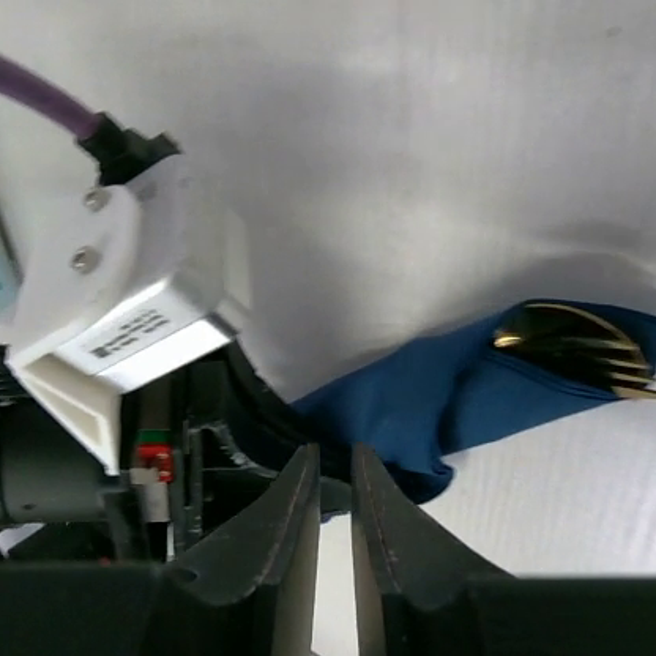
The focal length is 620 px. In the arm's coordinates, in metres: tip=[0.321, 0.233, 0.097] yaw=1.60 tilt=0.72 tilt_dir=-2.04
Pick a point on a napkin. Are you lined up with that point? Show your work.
Napkin: pixel (464, 396)
Where the gripper would land if it went straight down: (479, 341)
Offset right in the image ≈ -0.002 m
Offset up in the image ≈ -0.021 m
Image right, in the arm's axes = (cos(yaw), sin(yaw)) = (cos(1.60), sin(1.60)) = (-0.029, 1.000)
Image up, in the arm's axes = (-sin(yaw), cos(yaw)) = (-1.000, -0.029)
Move = offset right × image right + offset up × image up = -0.002 × (-0.029, 1.000) + (-0.021) × (-1.000, -0.029) = (0.021, -0.001) m
Goal = tip + move = (0.321, 0.233) + (0.021, -0.001) = (0.342, 0.232) m
Length of the move = √(0.021² + (-0.001)²) = 0.021 m
Lined up (within 0.02 m)? 0.021 ≥ 0.02, so no
